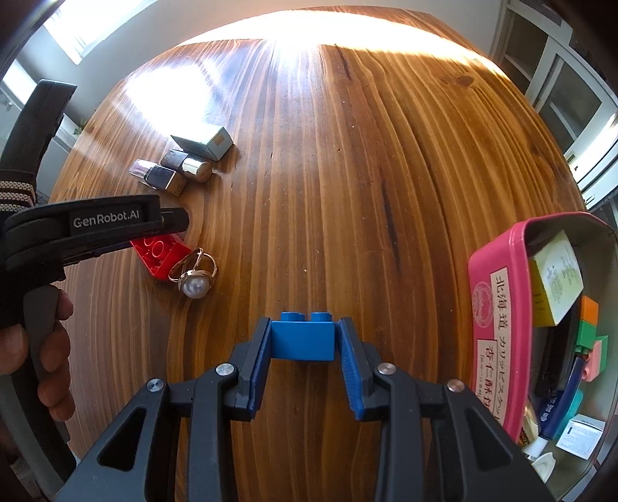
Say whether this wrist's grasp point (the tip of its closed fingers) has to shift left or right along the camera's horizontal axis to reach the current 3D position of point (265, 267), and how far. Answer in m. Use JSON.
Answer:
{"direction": "left", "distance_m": 0.021}

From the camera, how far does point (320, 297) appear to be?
11.2 cm

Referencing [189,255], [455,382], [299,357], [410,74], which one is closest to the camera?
[455,382]

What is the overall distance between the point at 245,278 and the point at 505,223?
0.156 metres

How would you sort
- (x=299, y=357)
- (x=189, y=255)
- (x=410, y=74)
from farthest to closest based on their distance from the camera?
(x=410, y=74), (x=189, y=255), (x=299, y=357)

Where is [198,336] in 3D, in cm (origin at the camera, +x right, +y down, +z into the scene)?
(-5.8, 3.9, 11.6)

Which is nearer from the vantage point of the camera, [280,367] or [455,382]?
[455,382]

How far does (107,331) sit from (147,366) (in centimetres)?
5.3

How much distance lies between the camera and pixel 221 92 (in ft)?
0.569

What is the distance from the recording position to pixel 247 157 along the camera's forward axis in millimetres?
141

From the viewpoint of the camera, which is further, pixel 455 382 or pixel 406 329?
pixel 406 329

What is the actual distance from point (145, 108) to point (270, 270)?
290mm

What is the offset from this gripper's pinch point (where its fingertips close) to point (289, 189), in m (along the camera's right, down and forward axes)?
(-0.010, -0.079, 0.000)

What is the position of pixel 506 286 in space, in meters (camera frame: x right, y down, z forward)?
(0.077, 0.008, 0.066)

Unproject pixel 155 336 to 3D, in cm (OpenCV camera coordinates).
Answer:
(-9.2, 4.4, 12.0)

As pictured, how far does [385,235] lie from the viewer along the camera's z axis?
114 mm

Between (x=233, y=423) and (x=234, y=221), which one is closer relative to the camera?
(x=233, y=423)

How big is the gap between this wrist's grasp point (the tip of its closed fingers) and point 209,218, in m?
0.087

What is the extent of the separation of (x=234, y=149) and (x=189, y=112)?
0.094m

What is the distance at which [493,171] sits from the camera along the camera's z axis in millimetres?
113

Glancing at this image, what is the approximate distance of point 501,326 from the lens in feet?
0.225

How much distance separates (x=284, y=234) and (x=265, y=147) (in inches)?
2.59

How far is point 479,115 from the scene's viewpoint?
4.96 inches

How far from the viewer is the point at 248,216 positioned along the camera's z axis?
129 mm

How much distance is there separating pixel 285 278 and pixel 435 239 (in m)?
0.080

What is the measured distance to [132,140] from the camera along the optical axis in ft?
0.603

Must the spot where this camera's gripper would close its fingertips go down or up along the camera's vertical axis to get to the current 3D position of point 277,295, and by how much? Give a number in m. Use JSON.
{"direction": "up", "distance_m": 0.021}
